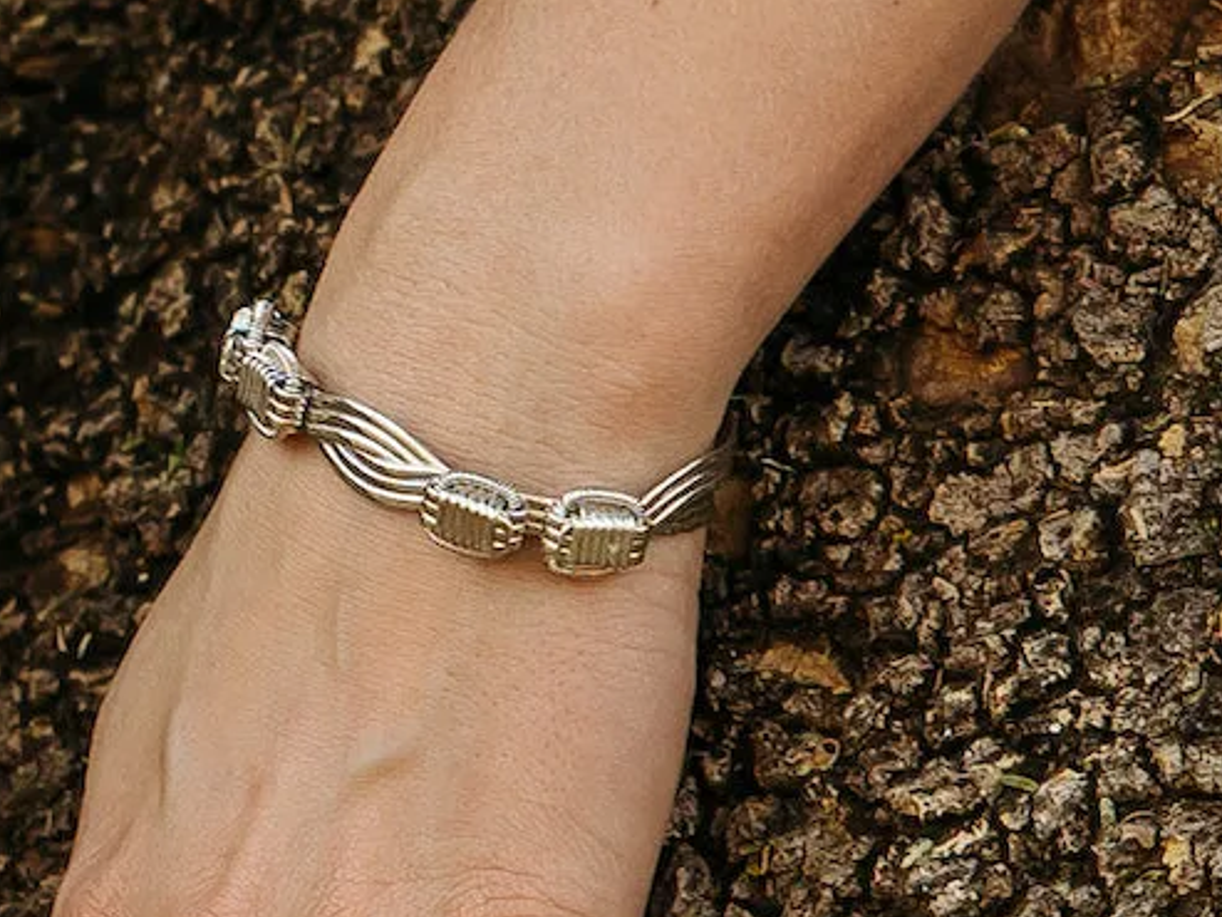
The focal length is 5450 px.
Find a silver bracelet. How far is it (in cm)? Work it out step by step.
Position in the image: (447, 489)
Endpoints: (216, 370), (705, 524)
Size in pixels = sqrt((705 - 216)^2 + (524 - 370)^2) = 513 px
True size: about 6.3 cm
Distance from the camera = focal length * true size / size in pixels = 5450 * 6.3 / 513 = 66.9 cm
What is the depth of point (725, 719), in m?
0.71
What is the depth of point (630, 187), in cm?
66.7
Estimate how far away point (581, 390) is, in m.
0.67
